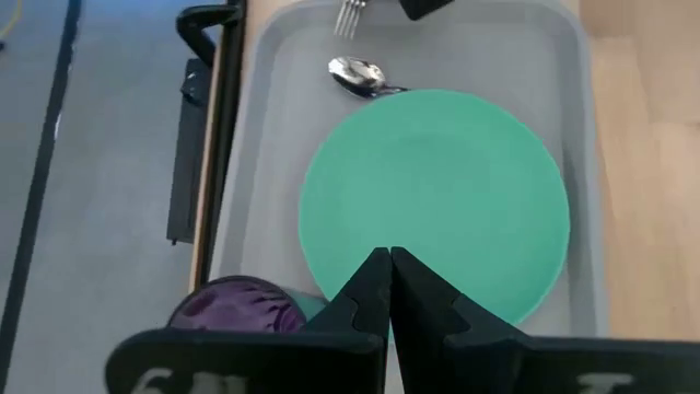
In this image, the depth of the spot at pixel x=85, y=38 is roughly 161.7 cm.
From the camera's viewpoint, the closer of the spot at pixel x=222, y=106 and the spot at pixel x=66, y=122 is the spot at pixel x=222, y=106.
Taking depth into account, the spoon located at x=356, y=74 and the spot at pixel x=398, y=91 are 5.0 cm apart.
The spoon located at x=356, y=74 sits 38.7 cm from the camera.
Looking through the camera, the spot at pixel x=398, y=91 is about 38.5 cm away.
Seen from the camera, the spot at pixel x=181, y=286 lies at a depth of 128.3 cm.
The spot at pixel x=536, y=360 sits 3.5 cm from the camera.
